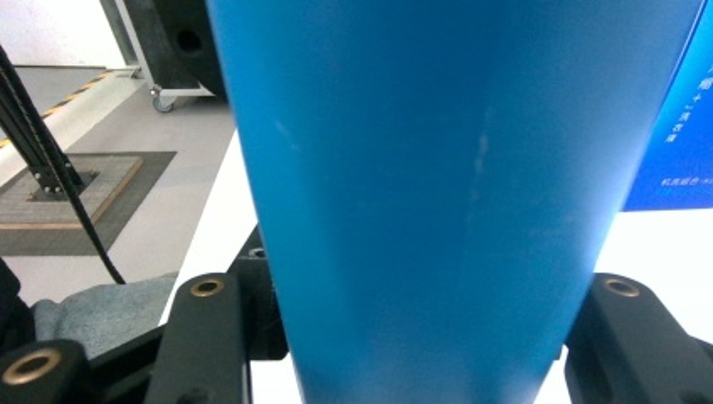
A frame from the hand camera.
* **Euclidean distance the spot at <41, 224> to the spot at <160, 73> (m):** 0.920
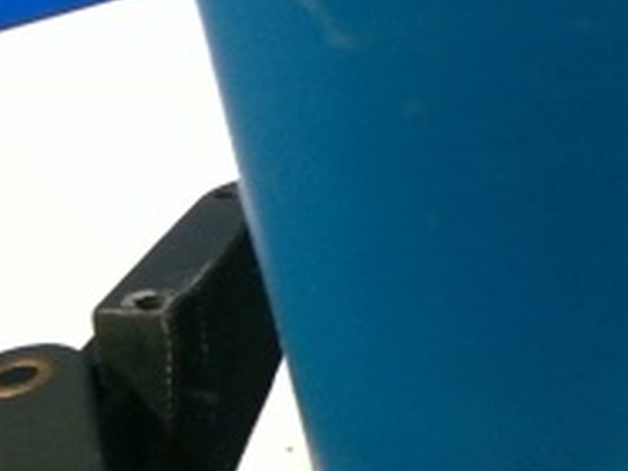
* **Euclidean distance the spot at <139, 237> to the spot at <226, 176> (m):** 0.032
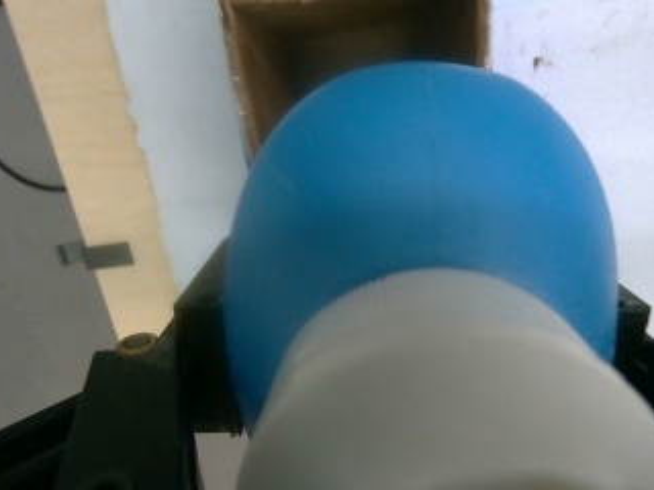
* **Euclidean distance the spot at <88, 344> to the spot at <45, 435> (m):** 1.330
